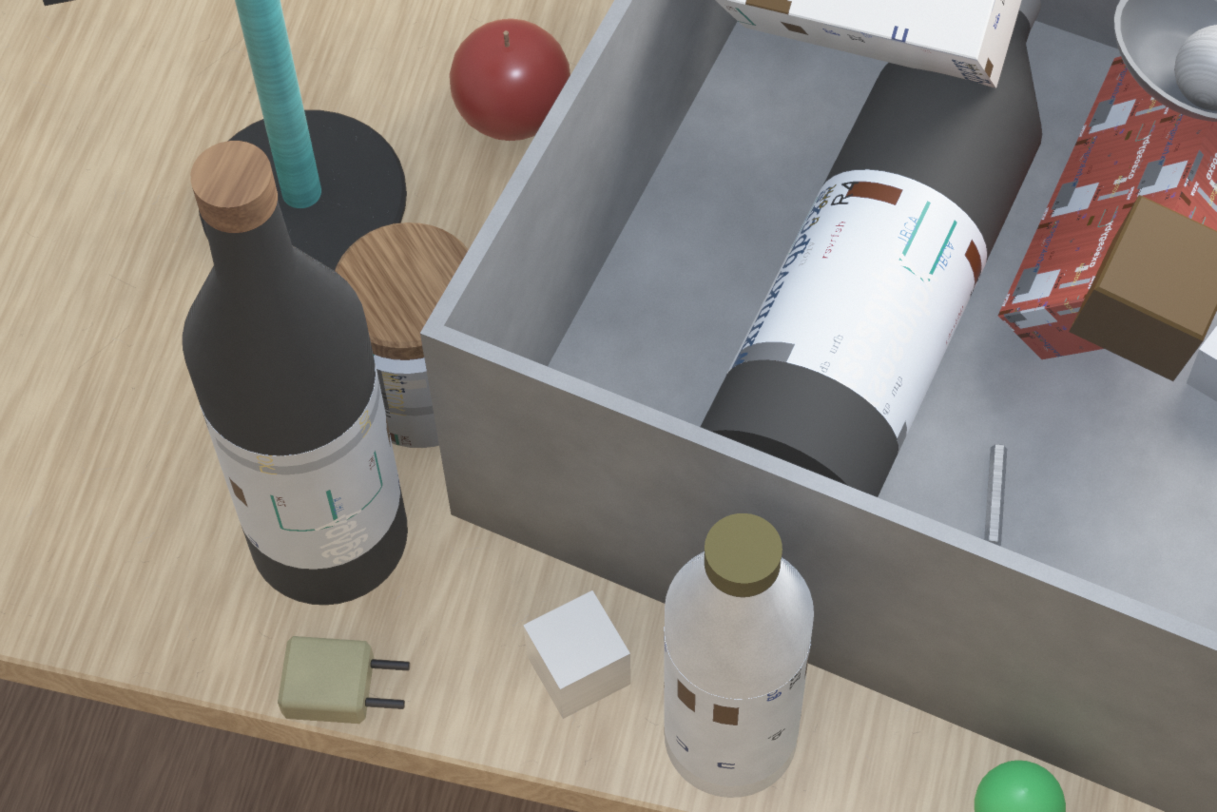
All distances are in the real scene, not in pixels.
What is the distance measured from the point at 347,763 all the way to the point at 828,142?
864 millimetres

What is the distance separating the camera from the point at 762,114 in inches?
49.95

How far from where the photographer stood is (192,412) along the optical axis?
119.1cm

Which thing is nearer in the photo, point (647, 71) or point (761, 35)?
point (647, 71)

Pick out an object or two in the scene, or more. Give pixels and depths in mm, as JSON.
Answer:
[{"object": "block", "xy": [577, 654], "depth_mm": 1086}]

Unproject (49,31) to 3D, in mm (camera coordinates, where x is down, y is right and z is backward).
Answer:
(-202, -302, -1308)

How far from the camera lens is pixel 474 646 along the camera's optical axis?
3.700ft

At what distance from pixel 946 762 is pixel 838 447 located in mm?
152

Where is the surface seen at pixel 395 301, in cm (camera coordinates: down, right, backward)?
(-4.8, -9.7, -110.5)

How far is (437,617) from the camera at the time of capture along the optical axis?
3.724 feet

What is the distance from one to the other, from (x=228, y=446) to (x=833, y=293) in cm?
28.8

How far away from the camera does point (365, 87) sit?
1.286 m

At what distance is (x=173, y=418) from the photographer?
1.190 meters

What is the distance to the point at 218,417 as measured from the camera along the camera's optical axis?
3.270 feet

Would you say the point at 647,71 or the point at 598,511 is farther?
the point at 647,71

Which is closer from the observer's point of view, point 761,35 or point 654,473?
point 654,473

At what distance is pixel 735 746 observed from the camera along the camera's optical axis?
3.392ft

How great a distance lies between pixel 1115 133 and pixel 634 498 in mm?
334
